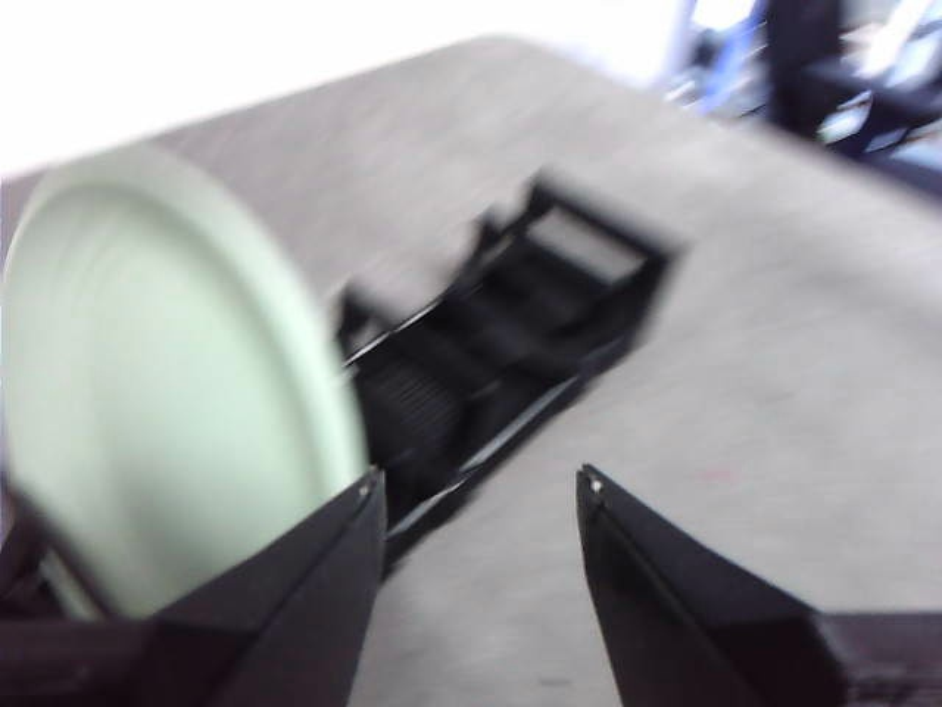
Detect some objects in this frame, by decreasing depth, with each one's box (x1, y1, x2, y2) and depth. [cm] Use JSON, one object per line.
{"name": "black dish rack", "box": [339, 175, 671, 567], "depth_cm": 43.2}
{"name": "light green plate", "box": [3, 147, 365, 616], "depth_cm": 25.4}

